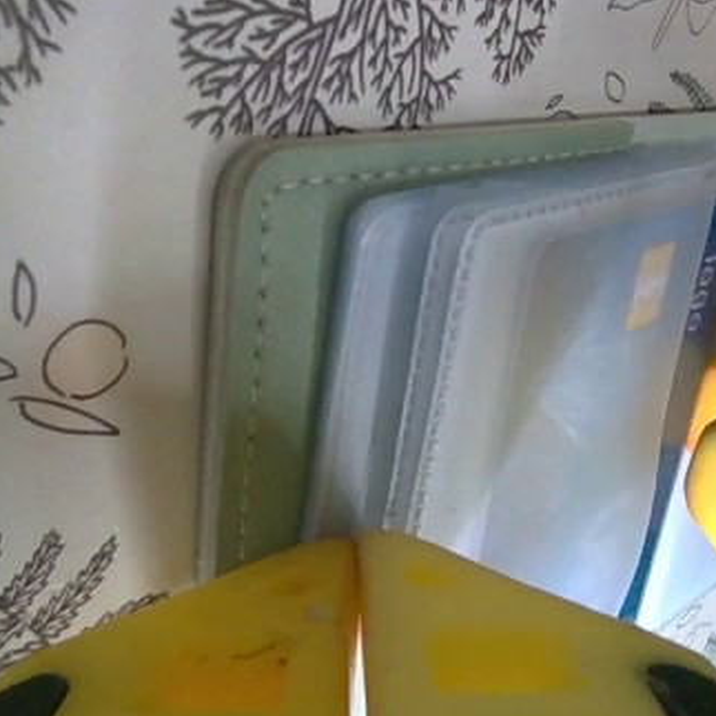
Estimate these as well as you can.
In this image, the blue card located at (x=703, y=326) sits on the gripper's right.
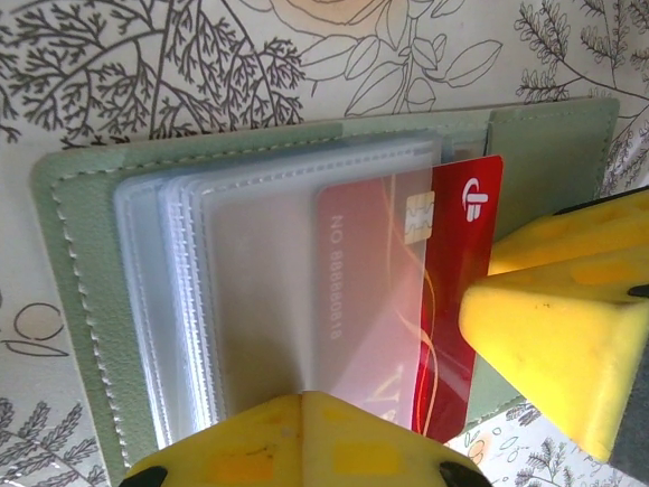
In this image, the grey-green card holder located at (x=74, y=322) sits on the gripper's left.
